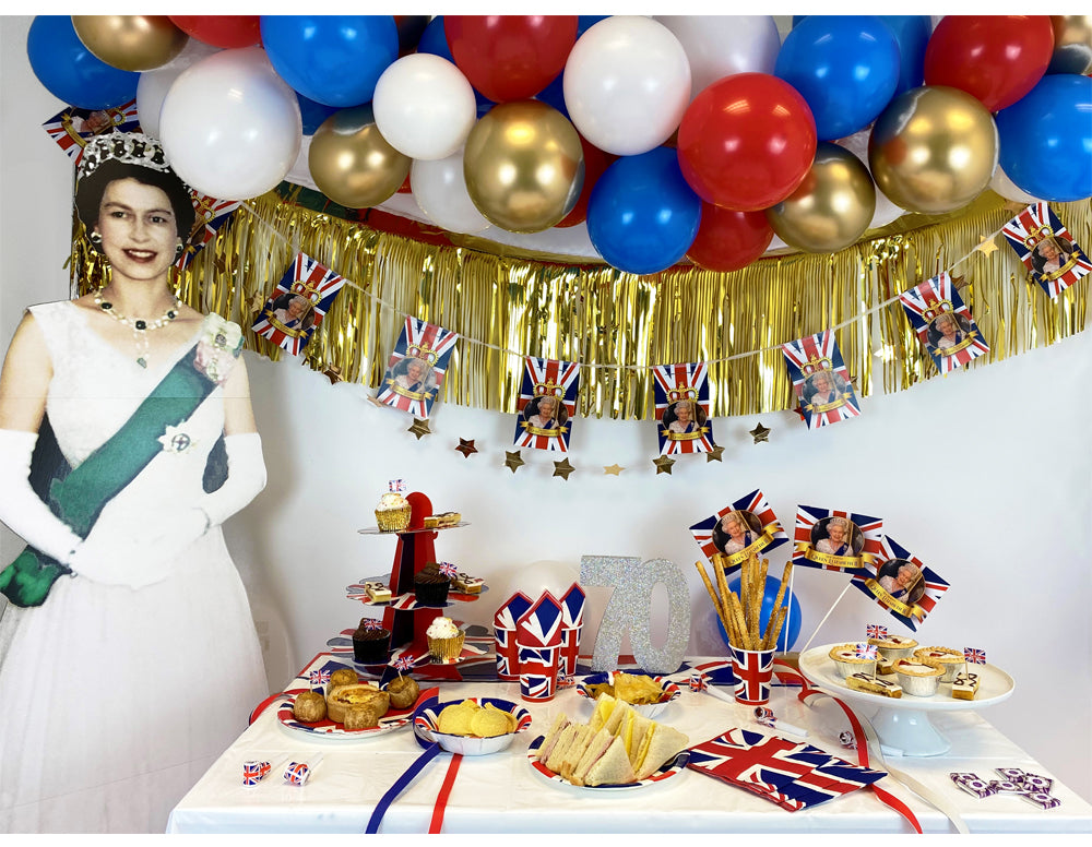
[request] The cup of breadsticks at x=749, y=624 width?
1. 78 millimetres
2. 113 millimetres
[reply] 2
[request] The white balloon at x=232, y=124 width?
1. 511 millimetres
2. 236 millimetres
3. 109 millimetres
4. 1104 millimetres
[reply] 2
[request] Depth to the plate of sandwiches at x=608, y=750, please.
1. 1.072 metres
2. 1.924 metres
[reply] 2
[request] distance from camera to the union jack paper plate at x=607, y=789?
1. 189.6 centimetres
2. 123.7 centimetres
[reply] 1
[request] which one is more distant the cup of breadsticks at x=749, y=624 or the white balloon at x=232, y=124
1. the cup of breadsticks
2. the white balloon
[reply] 1
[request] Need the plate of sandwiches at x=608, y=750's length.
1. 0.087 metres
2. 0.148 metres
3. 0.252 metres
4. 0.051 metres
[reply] 3
